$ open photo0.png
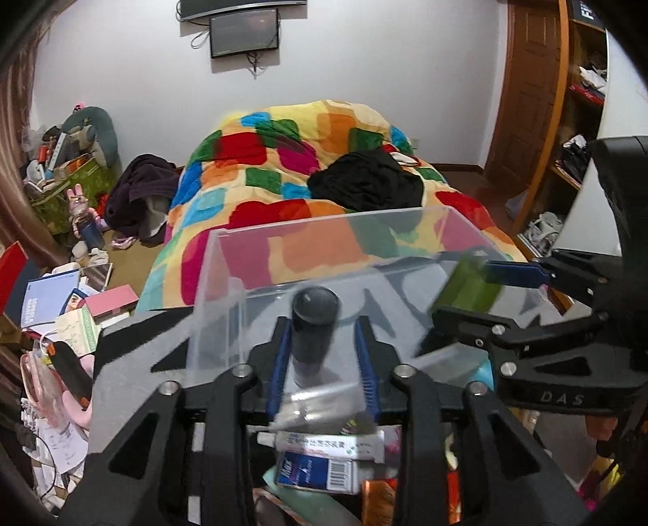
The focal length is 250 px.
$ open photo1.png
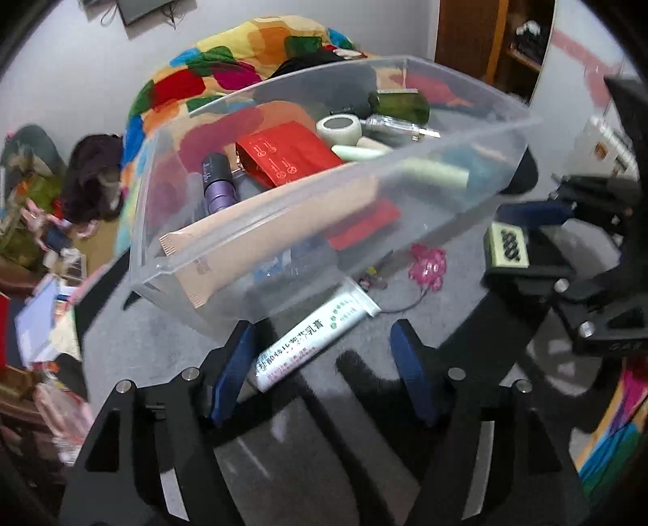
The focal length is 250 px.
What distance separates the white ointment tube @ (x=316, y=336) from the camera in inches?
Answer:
~5 in
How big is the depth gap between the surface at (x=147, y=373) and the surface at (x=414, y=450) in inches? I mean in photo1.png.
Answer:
~1 in
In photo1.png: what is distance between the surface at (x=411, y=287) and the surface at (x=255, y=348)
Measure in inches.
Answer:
~4 in
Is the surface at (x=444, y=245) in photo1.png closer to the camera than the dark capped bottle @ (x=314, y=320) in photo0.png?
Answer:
no
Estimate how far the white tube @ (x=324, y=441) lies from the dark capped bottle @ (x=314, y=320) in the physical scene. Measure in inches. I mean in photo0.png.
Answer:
~4 in
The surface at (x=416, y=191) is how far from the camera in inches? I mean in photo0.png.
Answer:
~24 in
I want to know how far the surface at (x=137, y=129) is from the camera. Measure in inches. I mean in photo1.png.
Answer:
~17 in
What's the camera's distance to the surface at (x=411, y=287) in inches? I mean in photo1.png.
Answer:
~5 in
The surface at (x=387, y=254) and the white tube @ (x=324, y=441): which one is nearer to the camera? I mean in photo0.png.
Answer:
the white tube @ (x=324, y=441)
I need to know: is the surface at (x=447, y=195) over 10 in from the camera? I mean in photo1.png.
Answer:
no
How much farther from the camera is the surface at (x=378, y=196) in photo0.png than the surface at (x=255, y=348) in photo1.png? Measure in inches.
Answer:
19 in
